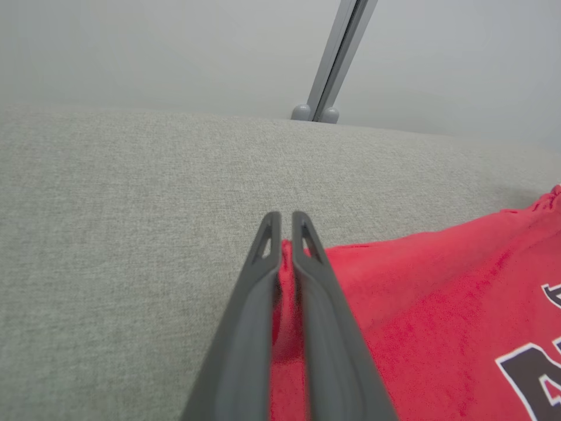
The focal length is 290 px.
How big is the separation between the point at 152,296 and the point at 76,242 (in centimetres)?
5.3

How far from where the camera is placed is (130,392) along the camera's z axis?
11.5 cm

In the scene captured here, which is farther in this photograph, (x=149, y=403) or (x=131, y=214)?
(x=131, y=214)

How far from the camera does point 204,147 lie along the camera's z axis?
235 mm

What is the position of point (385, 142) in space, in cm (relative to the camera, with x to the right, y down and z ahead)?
(11.8, -7.6, 31.3)

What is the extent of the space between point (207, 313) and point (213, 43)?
47.4 centimetres

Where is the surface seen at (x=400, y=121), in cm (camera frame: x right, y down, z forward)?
(29.5, -22.0, 68.3)

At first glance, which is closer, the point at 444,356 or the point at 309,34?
the point at 444,356

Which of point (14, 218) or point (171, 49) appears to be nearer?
point (14, 218)

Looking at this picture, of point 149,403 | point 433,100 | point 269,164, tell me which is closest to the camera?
point 149,403

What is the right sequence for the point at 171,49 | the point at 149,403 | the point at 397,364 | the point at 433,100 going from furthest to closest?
the point at 433,100 > the point at 171,49 > the point at 397,364 > the point at 149,403

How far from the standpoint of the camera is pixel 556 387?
14.9cm

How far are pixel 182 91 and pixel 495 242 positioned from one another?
1.728ft

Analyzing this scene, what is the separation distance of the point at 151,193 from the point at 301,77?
0.458 m

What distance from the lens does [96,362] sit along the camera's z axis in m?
0.119

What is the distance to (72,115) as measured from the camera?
23.6 cm

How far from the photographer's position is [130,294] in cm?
14.0

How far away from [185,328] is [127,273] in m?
0.042

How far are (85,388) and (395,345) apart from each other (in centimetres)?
14.1

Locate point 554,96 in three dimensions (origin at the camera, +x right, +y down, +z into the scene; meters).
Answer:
(0.744, -0.309, 0.705)

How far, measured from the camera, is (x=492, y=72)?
61.9 cm

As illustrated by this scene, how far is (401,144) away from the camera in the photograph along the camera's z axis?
1.044ft

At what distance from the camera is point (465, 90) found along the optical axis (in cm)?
64.6
